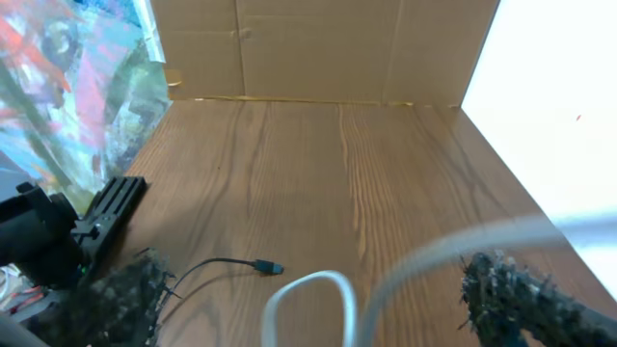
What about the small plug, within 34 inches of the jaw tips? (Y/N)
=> Y
